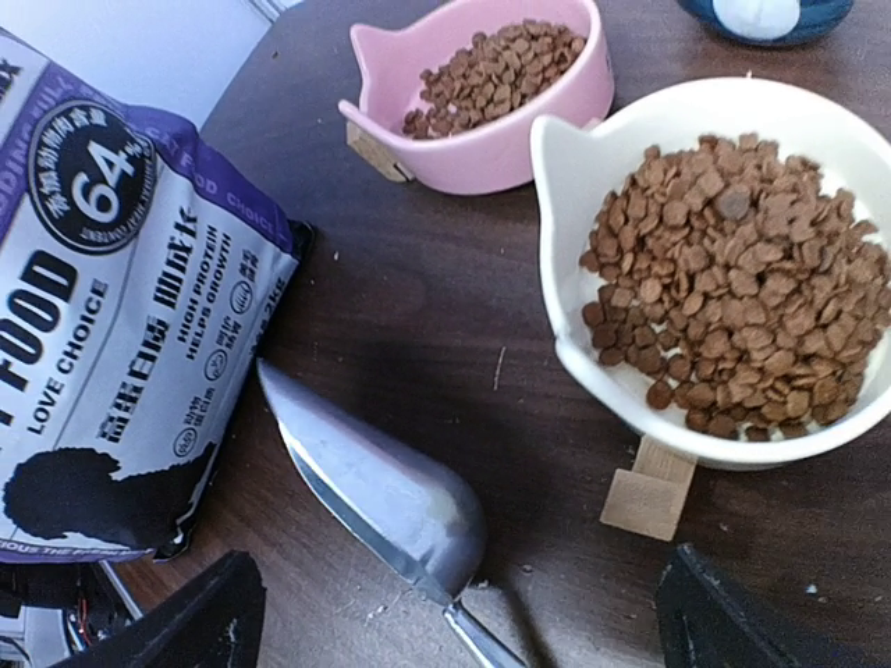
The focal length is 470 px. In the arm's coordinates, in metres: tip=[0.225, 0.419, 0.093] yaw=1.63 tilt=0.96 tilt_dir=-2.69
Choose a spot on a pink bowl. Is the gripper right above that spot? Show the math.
Pink bowl: at (481, 160)
Going straight down, the gripper lands at: (564, 561)
Error right in the image ≈ -0.005 m
Error up in the image ≈ 0.155 m
Image right, in the arm's axes = (cos(yaw), sin(yaw)) = (cos(1.63), sin(1.63)) = (-0.059, 0.998)
Image up, in the arm's axes = (-sin(yaw), cos(yaw)) = (-0.998, -0.059)
Move = error right * image right + error up * image up = -0.005 * (-0.059, 0.998) + 0.155 * (-0.998, -0.059) = (-0.154, -0.014) m
New position = tip + move = (0.225, 0.419) + (-0.154, -0.014) = (0.071, 0.405) m
Length of the move = sqrt((-0.154)^2 + (-0.014)^2) = 0.155 m
Lined up (within 0.02 m)? 0.155 >= 0.02, so no
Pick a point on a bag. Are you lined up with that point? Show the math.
Bag: at (149, 263)
Going straight down, the gripper lands at: (564, 561)
Error right in the image ≈ -0.124 m
Error up in the image ≈ 0.108 m
Image right, in the arm's axes = (cos(yaw), sin(yaw)) = (cos(1.63), sin(1.63)) = (-0.059, 0.998)
Image up, in the arm's axes = (-sin(yaw), cos(yaw)) = (-0.998, -0.059)
Move = error right * image right + error up * image up = -0.124 * (-0.059, 0.998) + 0.108 * (-0.998, -0.059) = (-0.100, -0.130) m
New position = tip + move = (0.225, 0.419) + (-0.100, -0.130) = (0.125, 0.289) m
Length of the move = sqrt((-0.100)^2 + (-0.130)^2) = 0.164 m
Lined up (within 0.02 m)? 0.164 >= 0.02, so no
